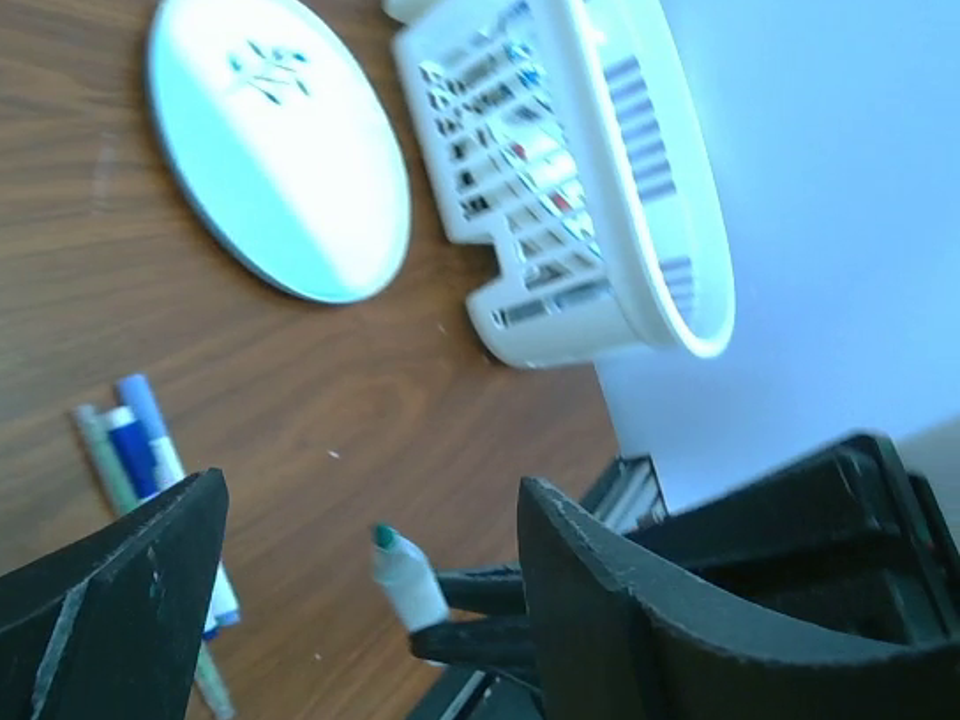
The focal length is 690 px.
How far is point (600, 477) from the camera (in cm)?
71.3
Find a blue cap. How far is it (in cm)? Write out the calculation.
Position in the image: (135, 389)
Edges: (128, 376), (154, 438)
Span in the image = √((154 - 128)² + (438 - 376)²) = 67 px
Actual span ≈ 3.0 cm
Depth = focal length · actual span / span in the image = 690 · 3.0 / 67 = 30.9 cm
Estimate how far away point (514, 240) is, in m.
0.510
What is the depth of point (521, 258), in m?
0.513
